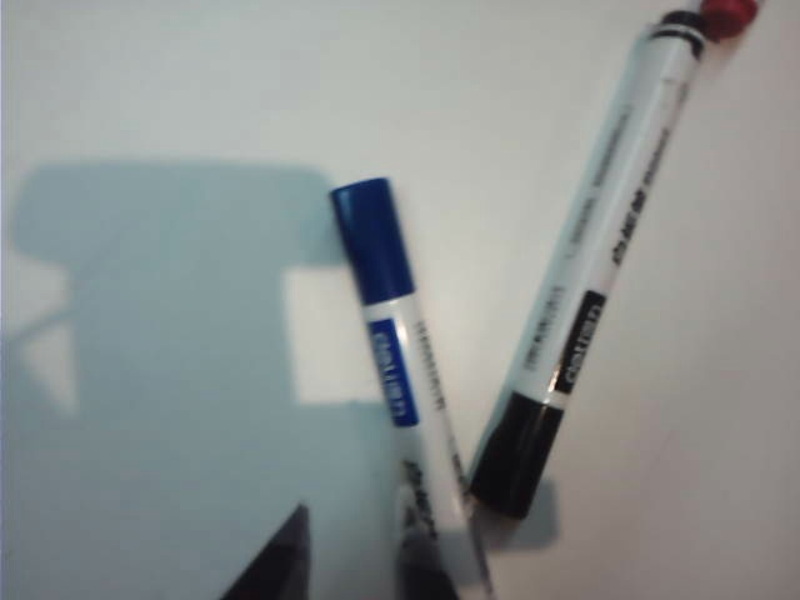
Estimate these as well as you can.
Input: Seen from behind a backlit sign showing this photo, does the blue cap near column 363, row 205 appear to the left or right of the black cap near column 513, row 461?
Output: right
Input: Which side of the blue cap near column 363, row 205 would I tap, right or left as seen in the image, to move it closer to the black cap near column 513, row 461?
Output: left
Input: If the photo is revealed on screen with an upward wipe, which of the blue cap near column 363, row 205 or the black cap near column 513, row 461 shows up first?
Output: the black cap
